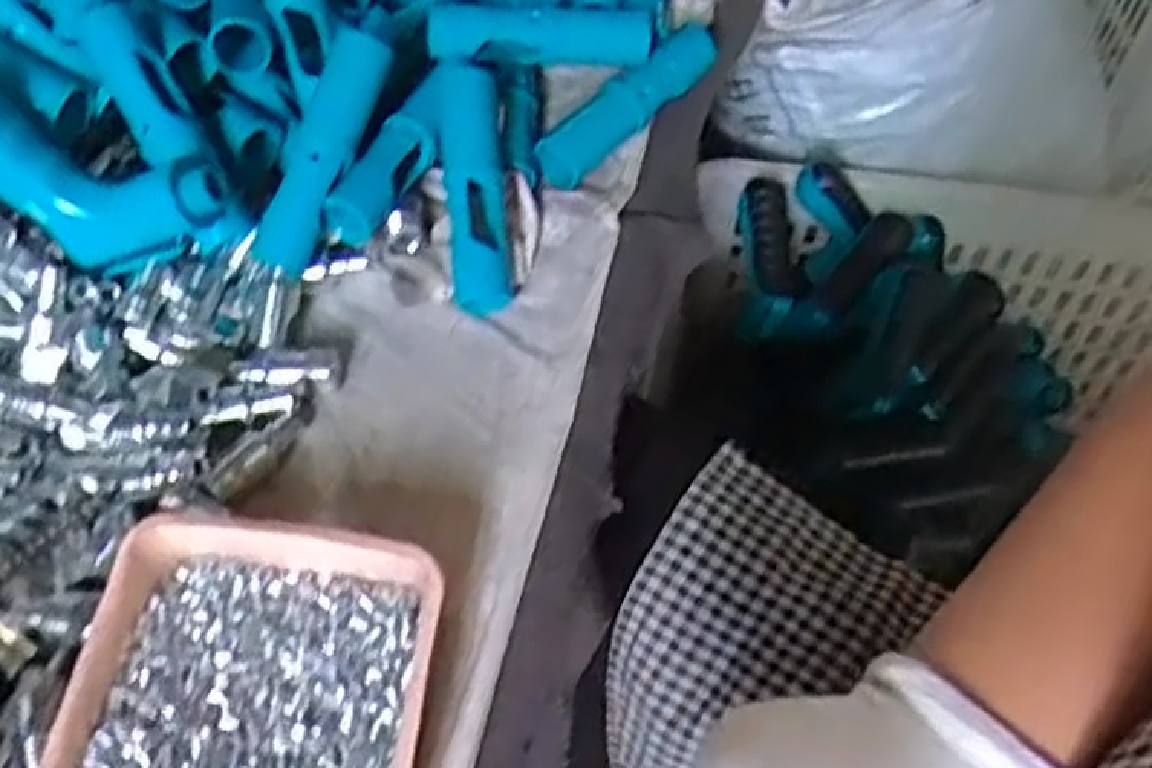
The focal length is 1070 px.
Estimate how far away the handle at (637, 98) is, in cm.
58.7
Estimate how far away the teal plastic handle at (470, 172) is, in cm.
54.3
